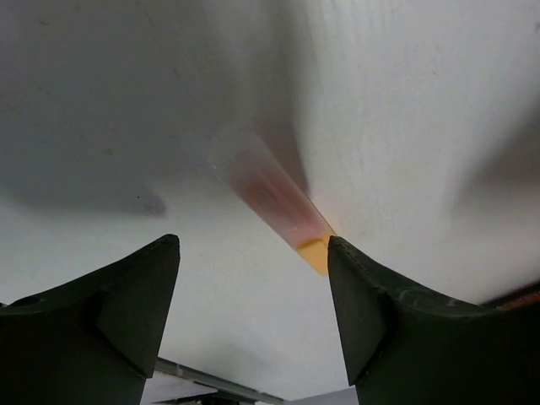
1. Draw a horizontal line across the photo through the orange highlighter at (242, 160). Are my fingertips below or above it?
Below.
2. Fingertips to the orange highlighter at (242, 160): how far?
3.9 centimetres.
